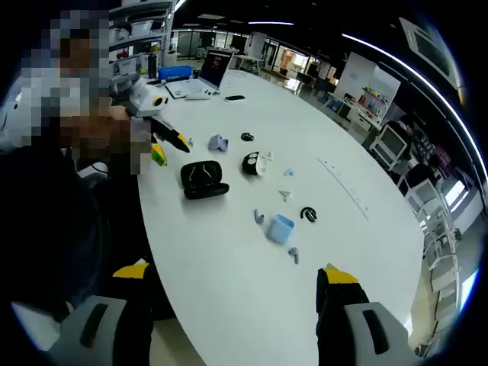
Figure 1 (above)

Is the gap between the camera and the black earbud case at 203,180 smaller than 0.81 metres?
Yes.
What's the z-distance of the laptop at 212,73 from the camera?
0.736 metres.
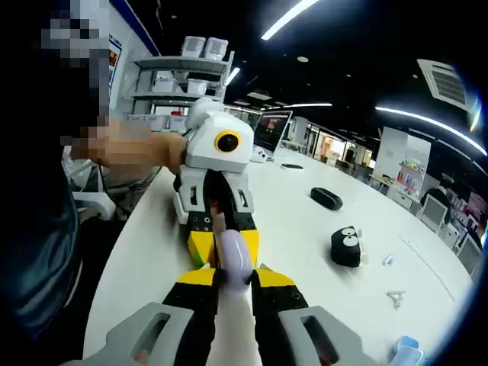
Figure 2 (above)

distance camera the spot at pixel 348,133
4.505 metres.
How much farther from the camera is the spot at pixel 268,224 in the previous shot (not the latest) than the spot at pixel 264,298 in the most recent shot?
0.255 metres.
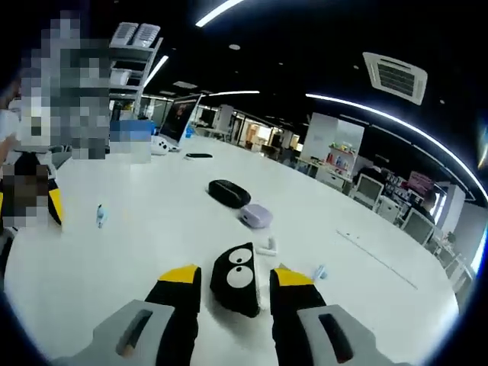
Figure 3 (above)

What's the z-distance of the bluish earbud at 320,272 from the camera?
0.169 metres.
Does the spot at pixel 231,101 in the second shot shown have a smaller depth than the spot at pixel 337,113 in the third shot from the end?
No.
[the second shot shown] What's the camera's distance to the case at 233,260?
0.106 metres.
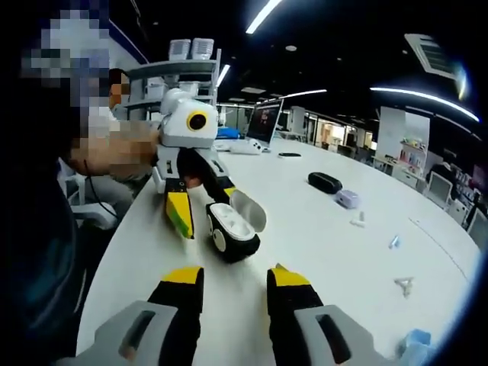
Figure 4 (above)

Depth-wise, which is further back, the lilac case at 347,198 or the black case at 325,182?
The black case.
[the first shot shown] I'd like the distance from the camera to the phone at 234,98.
0.714 metres.
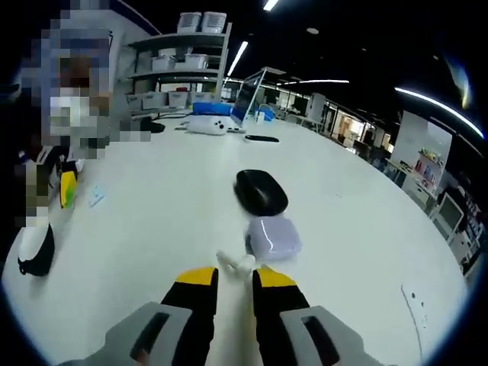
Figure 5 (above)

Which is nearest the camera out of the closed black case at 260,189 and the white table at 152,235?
The white table.
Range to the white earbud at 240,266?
0.121 metres.
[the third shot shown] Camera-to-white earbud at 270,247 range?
0.200 metres.
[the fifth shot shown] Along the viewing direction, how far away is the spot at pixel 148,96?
1.600 metres.
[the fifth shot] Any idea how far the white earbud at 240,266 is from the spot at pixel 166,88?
4.143 metres.
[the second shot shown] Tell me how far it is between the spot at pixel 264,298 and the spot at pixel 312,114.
6.233 metres.
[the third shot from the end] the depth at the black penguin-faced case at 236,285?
0.106 metres.
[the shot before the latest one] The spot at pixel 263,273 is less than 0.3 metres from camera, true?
Yes.
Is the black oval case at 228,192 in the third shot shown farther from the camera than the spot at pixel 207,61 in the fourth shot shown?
No.
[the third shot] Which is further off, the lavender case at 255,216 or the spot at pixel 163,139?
The spot at pixel 163,139.
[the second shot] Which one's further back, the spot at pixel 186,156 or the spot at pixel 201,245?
The spot at pixel 186,156.
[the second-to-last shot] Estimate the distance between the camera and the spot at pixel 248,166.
0.459 metres.
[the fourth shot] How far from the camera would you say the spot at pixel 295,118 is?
5.204 metres.
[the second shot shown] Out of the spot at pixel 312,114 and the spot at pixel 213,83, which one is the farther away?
The spot at pixel 312,114.
